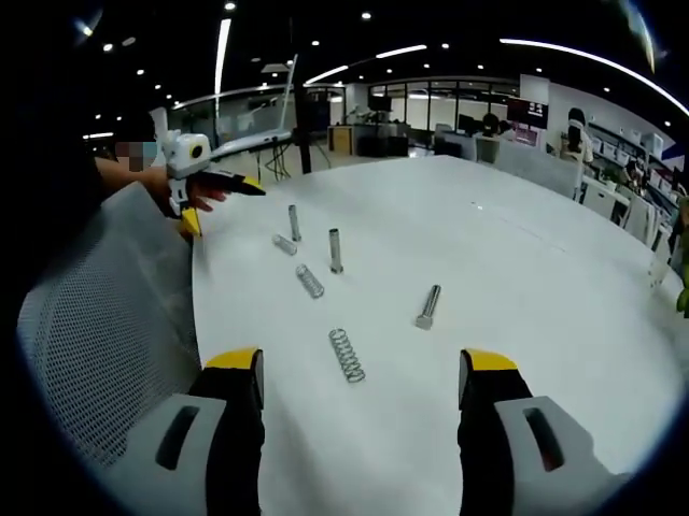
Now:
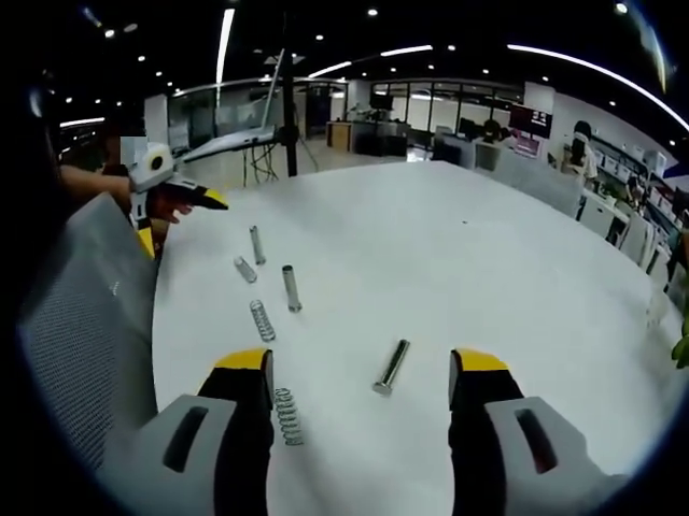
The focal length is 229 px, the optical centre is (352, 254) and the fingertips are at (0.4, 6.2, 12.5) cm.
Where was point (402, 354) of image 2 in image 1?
[436, 294]
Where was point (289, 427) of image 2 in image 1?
[348, 360]
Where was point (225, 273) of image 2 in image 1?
[265, 250]
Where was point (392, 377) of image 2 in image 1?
[432, 310]
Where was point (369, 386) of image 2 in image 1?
[411, 322]
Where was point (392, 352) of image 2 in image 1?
[426, 295]
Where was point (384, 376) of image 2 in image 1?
[424, 311]
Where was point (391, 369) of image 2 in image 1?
[429, 304]
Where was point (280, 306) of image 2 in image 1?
[324, 269]
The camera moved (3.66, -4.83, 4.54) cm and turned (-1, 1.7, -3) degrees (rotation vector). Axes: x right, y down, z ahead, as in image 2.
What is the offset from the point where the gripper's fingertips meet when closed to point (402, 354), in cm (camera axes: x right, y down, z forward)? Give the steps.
Match in image 1: (436, 294)
Lens distortion: too large to triangulate
Depth by eye ≈ 20.1 cm
Right of the camera ≈ 4.8 cm
Down from the camera ≈ 9.6 cm
Offset = (right, down, depth) − fingertips = (4.8, 9.6, 20.1) − (0.4, 6.2, 12.5) = (4.4, 3.4, 7.6) cm
Would the fingertips close on that exact spot? no
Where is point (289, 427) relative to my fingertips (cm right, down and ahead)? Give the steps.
Match in image 1: (348, 360)
Lens distortion: too large to triangulate
Depth by eye ≈ 14.1 cm
Right of the camera ≈ -5.2 cm
Down from the camera ≈ 14.1 cm
Offset = (right, down, depth) − fingertips = (-5.2, 14.1, 14.1) − (0.4, 6.2, 12.5) = (-5.6, 7.9, 1.6) cm
Would the fingertips close on that exact spot? no
